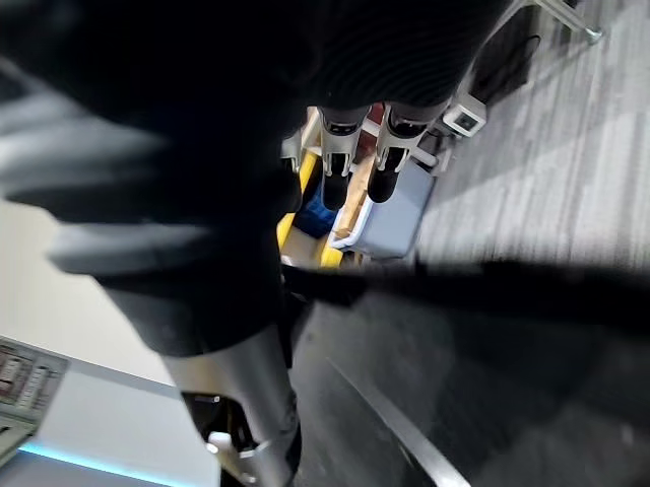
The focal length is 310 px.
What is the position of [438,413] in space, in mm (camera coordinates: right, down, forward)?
(48, 63, 119)

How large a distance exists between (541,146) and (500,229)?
27.9 centimetres

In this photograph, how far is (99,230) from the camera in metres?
0.051

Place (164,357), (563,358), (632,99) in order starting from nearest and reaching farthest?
(164,357)
(563,358)
(632,99)

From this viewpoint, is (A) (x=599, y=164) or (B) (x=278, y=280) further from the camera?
(A) (x=599, y=164)

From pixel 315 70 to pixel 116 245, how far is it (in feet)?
0.152

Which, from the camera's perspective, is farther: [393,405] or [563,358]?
[393,405]

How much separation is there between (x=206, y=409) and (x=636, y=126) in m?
1.055

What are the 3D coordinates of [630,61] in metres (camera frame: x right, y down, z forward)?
(0.814, -0.500, 0.750)

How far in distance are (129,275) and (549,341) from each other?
0.120 m

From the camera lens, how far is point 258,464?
83mm

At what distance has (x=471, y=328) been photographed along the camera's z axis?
125mm

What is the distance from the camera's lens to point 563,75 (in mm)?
948

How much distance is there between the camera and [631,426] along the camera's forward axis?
70 millimetres

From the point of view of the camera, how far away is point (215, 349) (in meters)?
0.066

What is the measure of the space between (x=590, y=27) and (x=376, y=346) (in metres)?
1.328

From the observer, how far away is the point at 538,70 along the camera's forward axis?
3.503 feet

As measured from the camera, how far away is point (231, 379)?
72mm

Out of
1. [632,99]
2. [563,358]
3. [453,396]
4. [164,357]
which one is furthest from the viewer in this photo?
[632,99]

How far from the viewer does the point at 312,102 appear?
0.211 ft

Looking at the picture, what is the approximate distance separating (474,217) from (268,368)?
1.200 meters

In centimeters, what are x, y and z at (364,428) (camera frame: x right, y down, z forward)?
(2.4, 8.6, 15.0)

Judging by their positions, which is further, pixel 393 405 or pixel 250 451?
pixel 393 405
